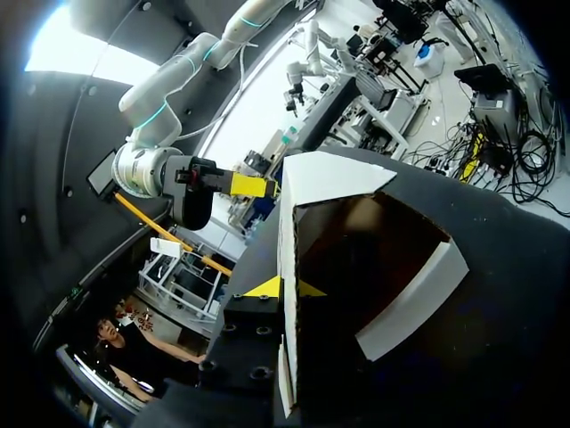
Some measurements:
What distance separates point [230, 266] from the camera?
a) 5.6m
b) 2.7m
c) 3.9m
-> c) 3.9m
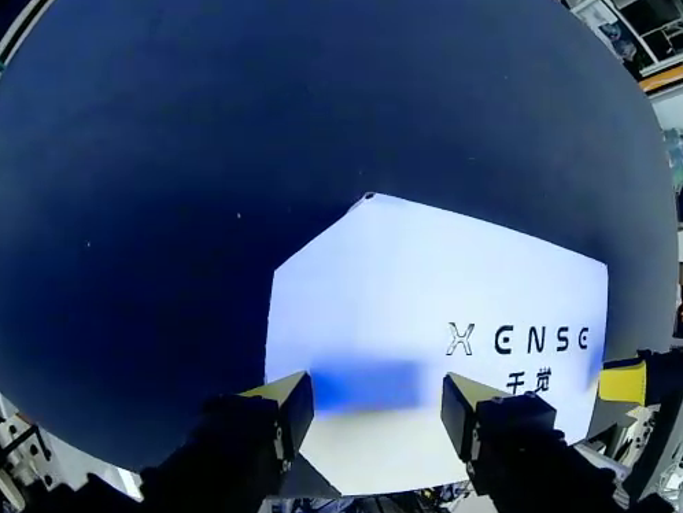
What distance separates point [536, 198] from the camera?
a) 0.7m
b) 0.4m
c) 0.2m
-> c) 0.2m
